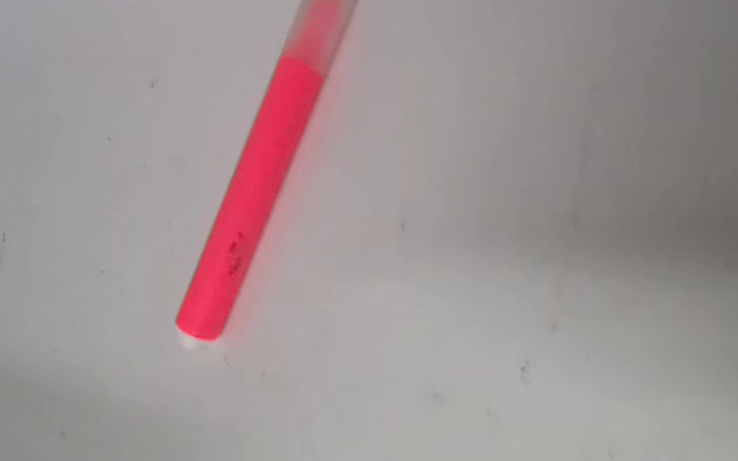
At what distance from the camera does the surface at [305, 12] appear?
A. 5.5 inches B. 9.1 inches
B. 9.1 inches
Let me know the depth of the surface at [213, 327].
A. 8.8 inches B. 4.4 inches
A. 8.8 inches
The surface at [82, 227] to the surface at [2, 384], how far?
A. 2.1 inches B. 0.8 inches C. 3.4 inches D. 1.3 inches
C. 3.4 inches
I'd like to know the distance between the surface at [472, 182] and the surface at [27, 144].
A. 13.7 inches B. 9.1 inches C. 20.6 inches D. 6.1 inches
B. 9.1 inches
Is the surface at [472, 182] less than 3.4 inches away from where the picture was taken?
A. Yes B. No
B. No
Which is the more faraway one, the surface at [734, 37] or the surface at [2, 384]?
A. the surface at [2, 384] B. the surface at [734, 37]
A. the surface at [2, 384]
